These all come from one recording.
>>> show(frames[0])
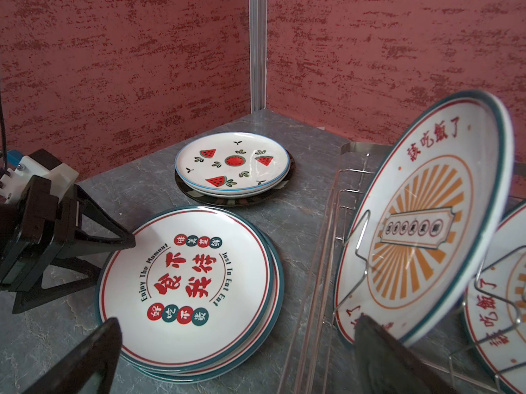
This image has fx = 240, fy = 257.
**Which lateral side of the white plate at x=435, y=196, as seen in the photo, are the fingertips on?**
left

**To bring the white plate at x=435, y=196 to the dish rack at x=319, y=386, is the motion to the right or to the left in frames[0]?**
left

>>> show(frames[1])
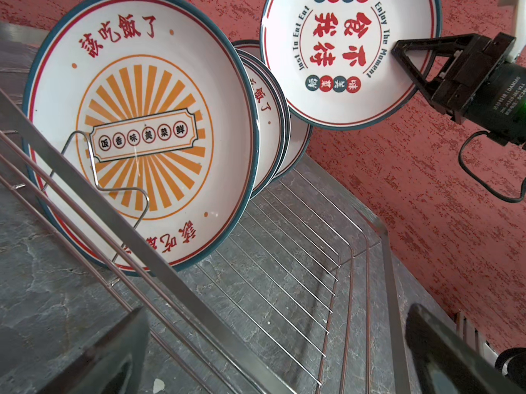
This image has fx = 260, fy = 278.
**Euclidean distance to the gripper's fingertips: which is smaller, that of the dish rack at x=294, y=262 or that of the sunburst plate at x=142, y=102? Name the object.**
the sunburst plate

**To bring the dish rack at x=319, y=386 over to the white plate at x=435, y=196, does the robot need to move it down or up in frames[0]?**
up

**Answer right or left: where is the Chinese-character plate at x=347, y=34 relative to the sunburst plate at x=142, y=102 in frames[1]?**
right

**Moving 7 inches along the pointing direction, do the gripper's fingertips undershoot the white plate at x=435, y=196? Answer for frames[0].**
no

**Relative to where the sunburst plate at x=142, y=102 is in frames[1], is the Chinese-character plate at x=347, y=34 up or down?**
up

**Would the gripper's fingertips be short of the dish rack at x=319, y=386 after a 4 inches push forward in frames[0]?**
no

